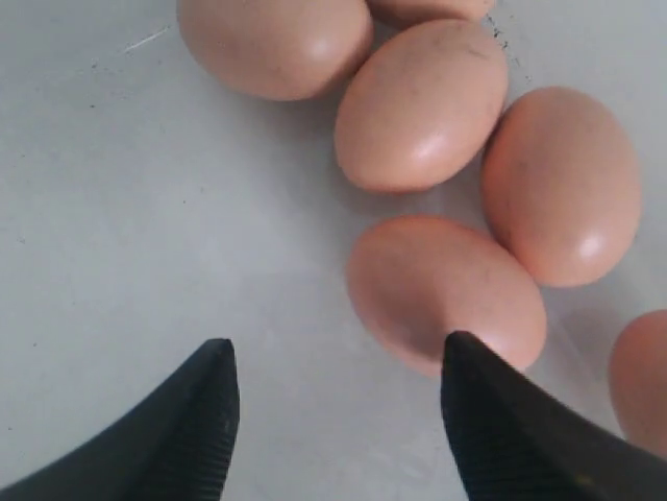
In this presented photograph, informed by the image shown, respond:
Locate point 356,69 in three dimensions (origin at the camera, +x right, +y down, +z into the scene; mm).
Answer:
(7, -48, 152)

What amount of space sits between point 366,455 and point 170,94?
14.2 cm

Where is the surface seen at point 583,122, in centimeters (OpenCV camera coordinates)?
(6.8, -2.9, 14.1)

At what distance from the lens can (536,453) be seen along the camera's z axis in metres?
0.071

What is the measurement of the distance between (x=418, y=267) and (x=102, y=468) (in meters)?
0.087

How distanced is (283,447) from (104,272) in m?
0.084

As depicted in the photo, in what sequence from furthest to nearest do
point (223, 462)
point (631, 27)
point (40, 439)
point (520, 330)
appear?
point (631, 27)
point (40, 439)
point (520, 330)
point (223, 462)

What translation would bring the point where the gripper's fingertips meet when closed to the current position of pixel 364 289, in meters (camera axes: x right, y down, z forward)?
(0.007, -0.017, 0.022)

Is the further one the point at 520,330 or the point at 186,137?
the point at 186,137

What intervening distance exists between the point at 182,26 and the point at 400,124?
69 millimetres

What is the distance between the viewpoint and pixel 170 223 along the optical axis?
178mm

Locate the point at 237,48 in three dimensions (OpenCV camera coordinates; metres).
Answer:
(-0.026, -0.050, 0.143)

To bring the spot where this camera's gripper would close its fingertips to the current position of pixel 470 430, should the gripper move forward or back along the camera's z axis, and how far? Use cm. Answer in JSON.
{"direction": "back", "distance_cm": 3.6}

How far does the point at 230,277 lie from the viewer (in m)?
0.178

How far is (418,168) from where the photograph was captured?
14.2 cm

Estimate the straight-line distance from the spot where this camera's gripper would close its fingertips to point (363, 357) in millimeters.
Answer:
59

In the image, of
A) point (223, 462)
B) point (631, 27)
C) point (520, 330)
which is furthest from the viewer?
point (631, 27)

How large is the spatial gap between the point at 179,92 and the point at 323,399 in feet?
0.388

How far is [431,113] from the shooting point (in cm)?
13.7

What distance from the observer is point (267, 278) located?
0.178m

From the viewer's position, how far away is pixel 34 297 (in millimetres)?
173

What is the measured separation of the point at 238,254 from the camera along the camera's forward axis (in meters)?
0.179

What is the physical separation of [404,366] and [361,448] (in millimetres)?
31

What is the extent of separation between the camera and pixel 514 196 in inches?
5.62

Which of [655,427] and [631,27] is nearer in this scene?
[655,427]

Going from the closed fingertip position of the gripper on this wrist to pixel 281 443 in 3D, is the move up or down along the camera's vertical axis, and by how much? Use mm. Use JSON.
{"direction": "down", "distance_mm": 37}

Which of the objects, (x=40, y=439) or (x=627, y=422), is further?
(x=40, y=439)
